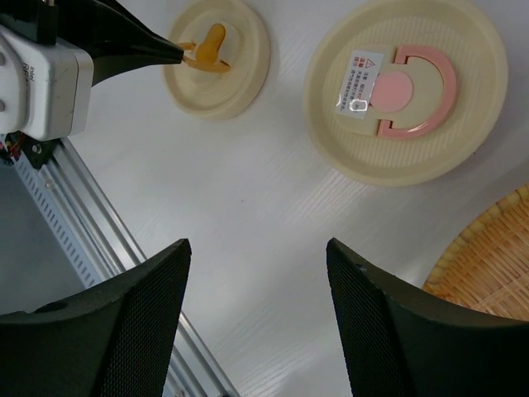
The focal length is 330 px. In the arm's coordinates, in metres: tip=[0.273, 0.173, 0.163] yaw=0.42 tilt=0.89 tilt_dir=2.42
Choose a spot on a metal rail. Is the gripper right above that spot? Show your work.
Metal rail: pixel (91, 223)
Where the gripper would land: (335, 211)
Offset right in the picture ≈ -0.340 m
Offset up in the picture ≈ -0.040 m
Picture right, in the arm's axes = (cos(yaw), sin(yaw)) = (cos(0.42), sin(0.42)) = (0.913, 0.408)
Picture up, in the arm's axes = (-sin(yaw), cos(yaw)) = (-0.408, 0.913)
Move = offset right · picture right + offset up · picture up = -0.340 · (0.913, 0.408) + (-0.040) · (-0.408, 0.913) = (-0.294, -0.175) m
New position = tip + move = (0.273, 0.173) + (-0.294, -0.175) = (-0.021, -0.002) m
Length of the move = √((-0.294)² + (-0.175)²) = 0.342 m
Lined up (within 0.02 m)? 0.342 ≥ 0.02, so no
